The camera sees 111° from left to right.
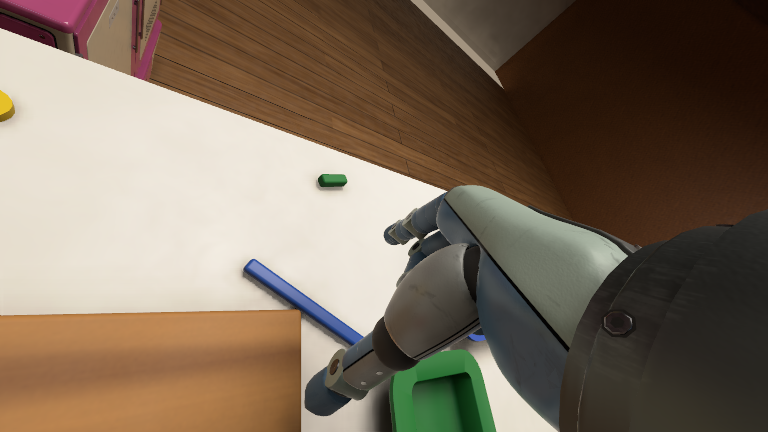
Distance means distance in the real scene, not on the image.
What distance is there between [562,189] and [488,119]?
2.04 m

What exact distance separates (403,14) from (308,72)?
8.742ft

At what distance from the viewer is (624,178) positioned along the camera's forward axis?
4102 mm

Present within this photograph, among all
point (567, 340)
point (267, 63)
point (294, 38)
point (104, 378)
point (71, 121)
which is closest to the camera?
point (567, 340)

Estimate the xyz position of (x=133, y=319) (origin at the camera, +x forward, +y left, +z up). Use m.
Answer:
(0.108, 0.100, -0.041)

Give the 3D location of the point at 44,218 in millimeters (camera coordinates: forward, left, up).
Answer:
(154, 195, -1)

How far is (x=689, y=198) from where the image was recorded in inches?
140.02

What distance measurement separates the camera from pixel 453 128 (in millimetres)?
2823

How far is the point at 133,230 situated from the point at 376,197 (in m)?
0.23

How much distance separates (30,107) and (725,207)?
5.44 meters

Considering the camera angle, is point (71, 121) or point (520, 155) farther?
point (520, 155)

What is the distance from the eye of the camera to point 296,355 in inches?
5.50

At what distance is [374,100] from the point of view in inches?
79.25

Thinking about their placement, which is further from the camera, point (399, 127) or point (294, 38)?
point (399, 127)

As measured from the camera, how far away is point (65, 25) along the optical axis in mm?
329

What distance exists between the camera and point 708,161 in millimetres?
3484

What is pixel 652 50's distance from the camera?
4.10 meters

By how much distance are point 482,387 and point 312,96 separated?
64.59 inches

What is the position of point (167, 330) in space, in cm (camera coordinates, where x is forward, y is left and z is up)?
(11.2, 9.1, -4.8)

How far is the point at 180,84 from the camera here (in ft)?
3.51

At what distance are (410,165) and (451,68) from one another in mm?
2719

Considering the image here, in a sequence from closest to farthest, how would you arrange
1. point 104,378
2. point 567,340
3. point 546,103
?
point 567,340 → point 104,378 → point 546,103
